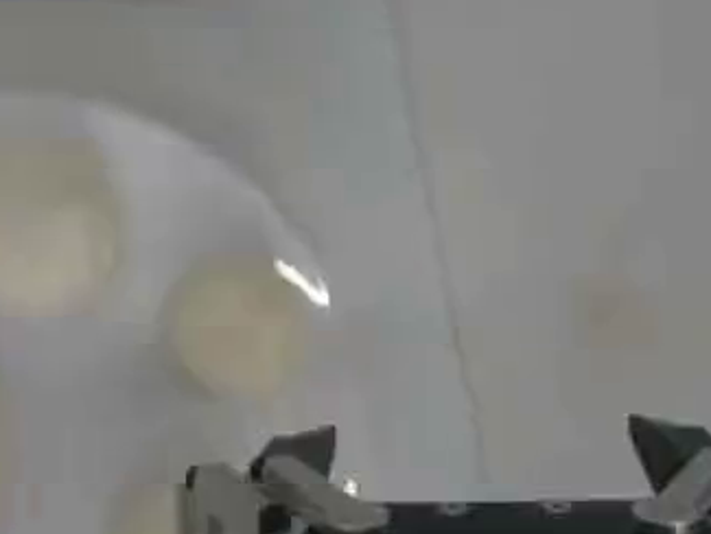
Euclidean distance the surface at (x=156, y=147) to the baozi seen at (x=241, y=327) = 12.0 centimetres.
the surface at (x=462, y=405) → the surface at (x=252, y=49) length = 31.4 centimetres.
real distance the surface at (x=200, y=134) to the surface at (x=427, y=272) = 21.2 centimetres.
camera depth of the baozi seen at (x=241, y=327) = 44.4 centimetres.
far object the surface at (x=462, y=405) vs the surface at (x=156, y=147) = The surface at (x=462, y=405).
